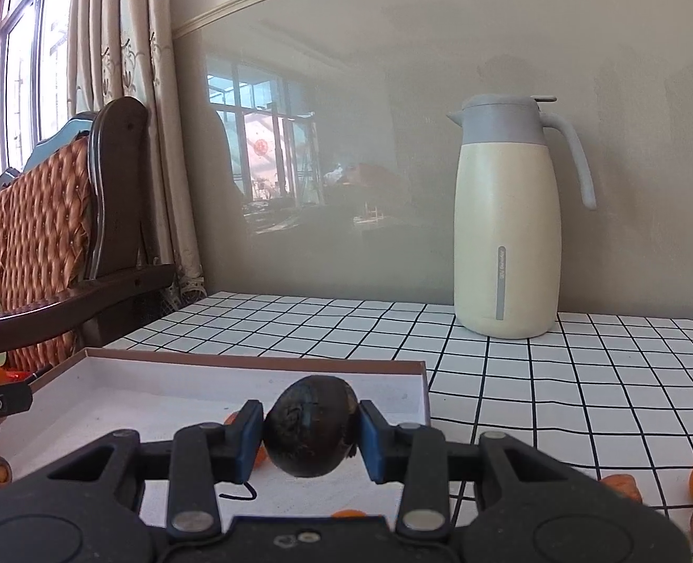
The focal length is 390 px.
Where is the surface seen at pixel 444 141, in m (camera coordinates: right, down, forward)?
(0.142, -0.200, 0.525)

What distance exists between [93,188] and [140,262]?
0.560 feet

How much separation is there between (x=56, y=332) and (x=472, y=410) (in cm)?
53.7

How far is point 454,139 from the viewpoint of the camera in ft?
1.70

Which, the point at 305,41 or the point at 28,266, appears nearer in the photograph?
the point at 305,41

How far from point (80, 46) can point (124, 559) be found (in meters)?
1.01

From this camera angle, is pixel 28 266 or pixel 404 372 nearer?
pixel 404 372

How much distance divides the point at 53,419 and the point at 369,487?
0.29 metres

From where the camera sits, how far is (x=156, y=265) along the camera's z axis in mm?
648

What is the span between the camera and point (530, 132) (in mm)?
372

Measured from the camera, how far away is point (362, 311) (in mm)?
539

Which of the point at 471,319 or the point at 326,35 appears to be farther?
the point at 326,35

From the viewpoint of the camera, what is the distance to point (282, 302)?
2.001ft

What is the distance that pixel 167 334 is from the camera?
1.643 feet

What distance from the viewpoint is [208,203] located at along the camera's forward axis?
0.71 meters

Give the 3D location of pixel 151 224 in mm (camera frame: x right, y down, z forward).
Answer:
(-371, -116, 686)

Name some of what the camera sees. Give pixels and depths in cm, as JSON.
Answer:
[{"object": "checked table", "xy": [556, 380], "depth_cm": 31.9}]

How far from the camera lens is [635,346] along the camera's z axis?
358mm
